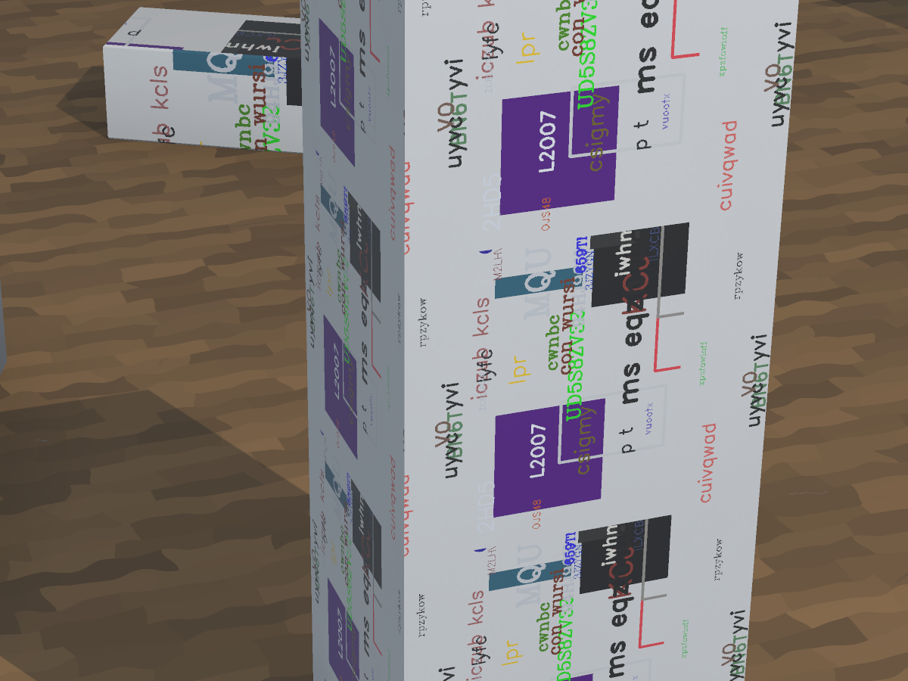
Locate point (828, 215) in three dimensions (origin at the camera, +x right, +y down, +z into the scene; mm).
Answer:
(128, -43, 812)

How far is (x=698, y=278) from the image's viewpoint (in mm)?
438

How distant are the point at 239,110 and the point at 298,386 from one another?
0.610 ft

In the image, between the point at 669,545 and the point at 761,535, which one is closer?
the point at 669,545

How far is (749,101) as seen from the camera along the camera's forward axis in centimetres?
42.5

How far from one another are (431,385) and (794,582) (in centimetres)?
20.4

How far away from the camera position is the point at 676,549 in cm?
46.4

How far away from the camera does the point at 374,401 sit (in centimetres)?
44.6

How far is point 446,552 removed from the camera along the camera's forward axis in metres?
0.45

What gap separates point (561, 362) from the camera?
436mm

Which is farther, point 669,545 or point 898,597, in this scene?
point 898,597

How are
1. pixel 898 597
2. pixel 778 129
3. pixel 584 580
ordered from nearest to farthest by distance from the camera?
pixel 778 129 → pixel 584 580 → pixel 898 597

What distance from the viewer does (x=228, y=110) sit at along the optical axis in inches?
33.56

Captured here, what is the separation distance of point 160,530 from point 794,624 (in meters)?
0.17

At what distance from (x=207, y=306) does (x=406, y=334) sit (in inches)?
12.92

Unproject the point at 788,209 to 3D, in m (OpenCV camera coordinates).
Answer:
(0.115, -0.045, 0.815)

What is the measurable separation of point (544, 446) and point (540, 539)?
2.0 centimetres

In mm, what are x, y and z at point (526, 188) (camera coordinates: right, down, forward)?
(13, -27, 417)

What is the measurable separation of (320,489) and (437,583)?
0.06 m

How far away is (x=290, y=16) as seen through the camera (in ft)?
3.25

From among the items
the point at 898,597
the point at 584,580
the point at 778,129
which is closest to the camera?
the point at 778,129

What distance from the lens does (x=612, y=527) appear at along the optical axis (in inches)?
17.96
